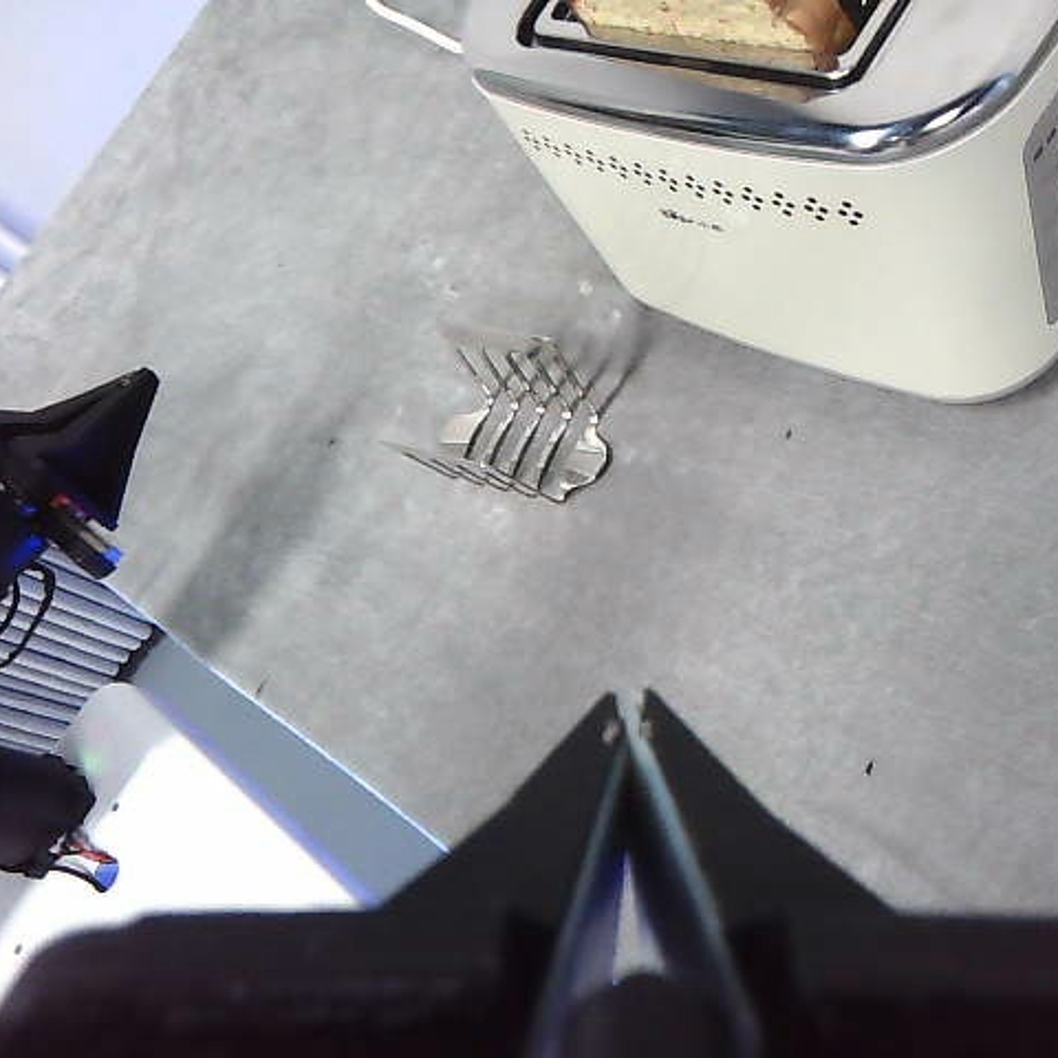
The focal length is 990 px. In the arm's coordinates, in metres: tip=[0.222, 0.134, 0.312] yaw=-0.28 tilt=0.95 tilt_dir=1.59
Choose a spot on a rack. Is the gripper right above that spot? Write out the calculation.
Rack: pixel (527, 419)
Going straight down, the gripper lands at: (932, 984)
Offset right in the image ~ -0.177 m
Offset up in the image ~ 0.286 m
Image right, in the arm's axes = (cos(yaw), sin(yaw)) = (cos(-0.28), sin(-0.28)) = (0.961, -0.276)
Image up, in the arm's axes = (-sin(yaw), cos(yaw)) = (0.276, 0.961)
Move = offset right * image right + offset up * image up = -0.177 * (0.961, -0.276) + 0.286 * (0.276, 0.961) = (-0.091, 0.324) m
New position = tip + move = (0.222, 0.134) + (-0.091, 0.324) = (0.131, 0.458) m
Length of the move = sqrt((-0.091)**2 + 0.324**2) = 0.337 m
Lined up (within 0.02 m)? 0.337 >= 0.02, so no
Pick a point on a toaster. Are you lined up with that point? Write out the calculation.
Toaster: pixel (832, 199)
Going straight down, the gripper lands at: (932, 984)
Offset right in the image ~ 0.018 m (as if seen from straight overhead; perspective puts the point's pixel left of the landing spot)
Offset up in the image ~ 0.225 m
Image right, in the arm's axes = (cos(yaw), sin(yaw)) = (cos(-0.28), sin(-0.28)) = (0.961, -0.276)
Image up, in the arm's axes = (-sin(yaw), cos(yaw)) = (0.276, 0.961)
Move = offset right * image right + offset up * image up = 0.018 * (0.961, -0.276) + 0.225 * (0.276, 0.961) = (0.079, 0.211) m
New position = tip + move = (0.222, 0.134) + (0.079, 0.211) = (0.301, 0.345) m
Length of the move = sqrt(0.079**2 + 0.211**2) = 0.225 m
Lined up (within 0.02 m)? 0.225 >= 0.02, so no
